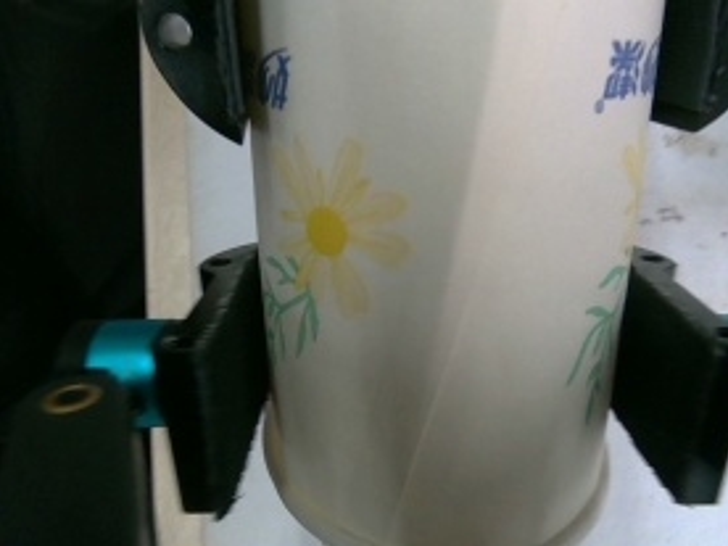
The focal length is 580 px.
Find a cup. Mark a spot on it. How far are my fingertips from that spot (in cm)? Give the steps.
Where the fingertips would meet: pixel (430, 349), depth: about 11.2 cm
Cup: pixel (449, 114), depth: about 5.4 cm
Ahead = object depth - fingertip depth = 5.4 - 11.2 = -5.8 cm
Right of the fingertips: about -0.3 cm
Down from the fingertips: about -2.5 cm
Straight-line distance = sqrt(ahead^2 + right^2 + down^2) = sqrt((-5.8)^2 + (-0.3)^2 + (-2.5)^2) = 6.3 cm
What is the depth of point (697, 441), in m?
0.067
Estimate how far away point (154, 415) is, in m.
0.069
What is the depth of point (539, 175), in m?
0.057
